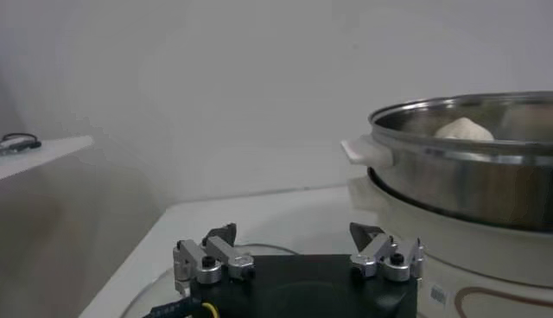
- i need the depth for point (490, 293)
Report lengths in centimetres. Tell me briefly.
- Measured from the camera, point (490, 293) is 24.9 cm away.
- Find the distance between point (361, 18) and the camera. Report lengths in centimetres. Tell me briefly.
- The depth of point (361, 18) is 59.5 cm.
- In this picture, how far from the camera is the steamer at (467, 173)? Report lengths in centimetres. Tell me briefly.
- Along the camera's viewing axis, the steamer at (467, 173) is 23.4 cm out.
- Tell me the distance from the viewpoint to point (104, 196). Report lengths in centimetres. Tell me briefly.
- Point (104, 196) is at a depth of 71.3 cm.
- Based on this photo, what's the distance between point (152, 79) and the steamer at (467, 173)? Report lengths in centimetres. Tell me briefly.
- As the crow flies, point (152, 79) to the steamer at (467, 173) is 61.7 cm.
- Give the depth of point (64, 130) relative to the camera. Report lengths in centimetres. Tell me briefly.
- The distance from the camera to point (64, 130) is 65.7 cm.
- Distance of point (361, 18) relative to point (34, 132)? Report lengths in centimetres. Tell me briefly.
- Straight-line distance, point (34, 132) to point (361, 18): 78.2 cm.
